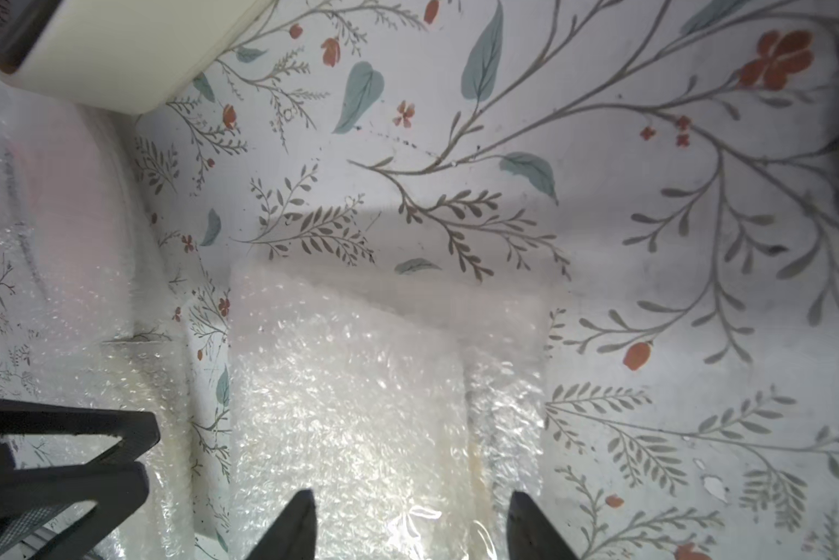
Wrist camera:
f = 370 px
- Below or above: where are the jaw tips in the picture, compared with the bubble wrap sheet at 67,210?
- The jaw tips appear below the bubble wrap sheet at 67,210 in the picture.
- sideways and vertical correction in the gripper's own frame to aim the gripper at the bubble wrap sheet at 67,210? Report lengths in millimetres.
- Move 246 mm left and 28 mm up.
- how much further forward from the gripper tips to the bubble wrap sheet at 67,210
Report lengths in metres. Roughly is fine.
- 0.19 m forward.
